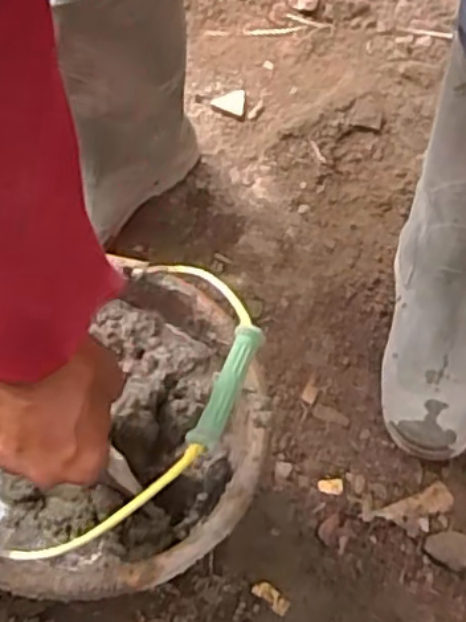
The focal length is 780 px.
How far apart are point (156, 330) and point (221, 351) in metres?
0.061

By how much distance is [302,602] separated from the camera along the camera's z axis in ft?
2.362

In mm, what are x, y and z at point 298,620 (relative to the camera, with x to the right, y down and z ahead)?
(59, 276, 712)

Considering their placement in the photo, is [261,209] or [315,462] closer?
[315,462]

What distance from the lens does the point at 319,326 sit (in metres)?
0.858

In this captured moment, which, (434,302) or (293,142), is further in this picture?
(293,142)

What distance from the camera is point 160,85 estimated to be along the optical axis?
2.446ft

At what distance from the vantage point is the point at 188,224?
90.7 cm

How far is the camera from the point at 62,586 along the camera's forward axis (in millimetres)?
532

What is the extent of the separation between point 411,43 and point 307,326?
44.3 cm

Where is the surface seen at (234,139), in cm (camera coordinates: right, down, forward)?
(0.2, -21.3, 95.4)

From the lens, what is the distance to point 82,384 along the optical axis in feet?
1.500

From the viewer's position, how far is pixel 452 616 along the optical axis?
0.719 m

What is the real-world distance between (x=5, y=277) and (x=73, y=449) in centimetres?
11.8

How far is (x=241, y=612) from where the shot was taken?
0.713m

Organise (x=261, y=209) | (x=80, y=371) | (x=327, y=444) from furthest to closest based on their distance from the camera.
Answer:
(x=261, y=209) → (x=327, y=444) → (x=80, y=371)

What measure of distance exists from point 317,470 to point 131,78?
421 mm

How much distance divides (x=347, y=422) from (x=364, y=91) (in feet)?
1.432

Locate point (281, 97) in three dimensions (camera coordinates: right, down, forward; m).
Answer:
(0.062, -0.274, 0.985)

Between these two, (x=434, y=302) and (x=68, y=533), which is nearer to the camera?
(x=68, y=533)

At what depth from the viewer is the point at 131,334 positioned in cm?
65.0

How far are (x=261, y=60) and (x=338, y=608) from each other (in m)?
0.679

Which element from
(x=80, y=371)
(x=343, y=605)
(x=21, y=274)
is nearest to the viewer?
(x=21, y=274)
